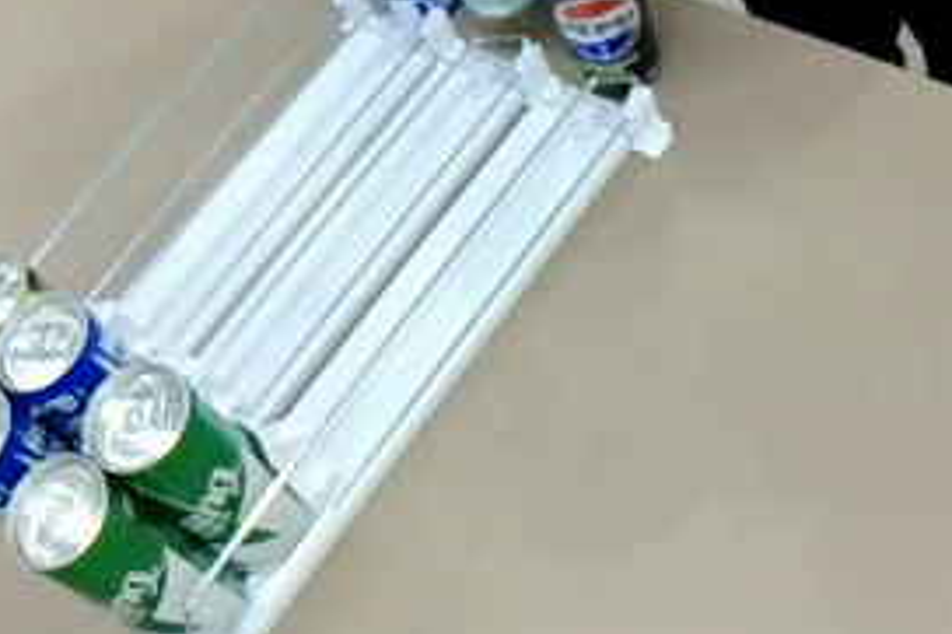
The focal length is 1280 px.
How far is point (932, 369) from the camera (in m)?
0.585
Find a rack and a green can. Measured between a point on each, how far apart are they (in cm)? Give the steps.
Rack: pixel (323, 222), depth ≈ 71.9 cm
Green can: pixel (159, 439), depth ≈ 51.3 cm
Offset across the image ≈ 11.6 cm
Depth offset = 71.9 - 51.3 = 20.6 cm
Straight-line distance = √(offset across the image² + depth offset²) = √(11.6² + 20.6²) = 23.6 cm
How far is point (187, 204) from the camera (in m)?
0.764
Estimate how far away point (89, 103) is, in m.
0.839
